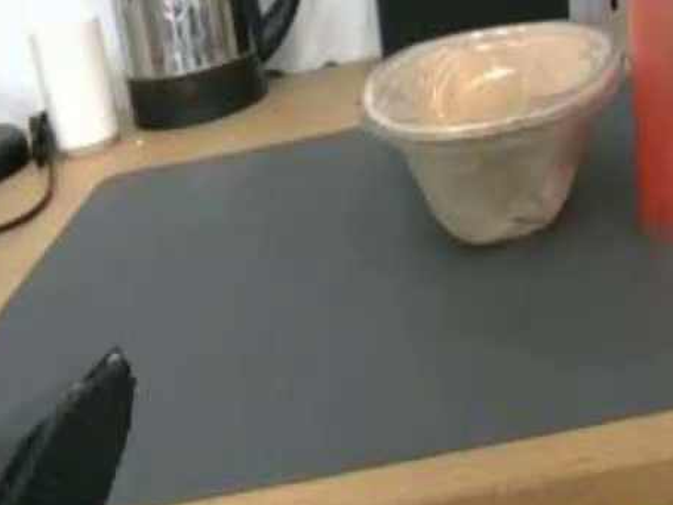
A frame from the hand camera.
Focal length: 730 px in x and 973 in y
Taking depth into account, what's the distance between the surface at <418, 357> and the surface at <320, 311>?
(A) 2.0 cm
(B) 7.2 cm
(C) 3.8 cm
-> B
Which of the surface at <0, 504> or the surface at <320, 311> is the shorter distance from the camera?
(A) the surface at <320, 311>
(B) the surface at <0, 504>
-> B
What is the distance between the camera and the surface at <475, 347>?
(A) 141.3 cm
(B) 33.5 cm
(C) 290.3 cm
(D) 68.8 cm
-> B
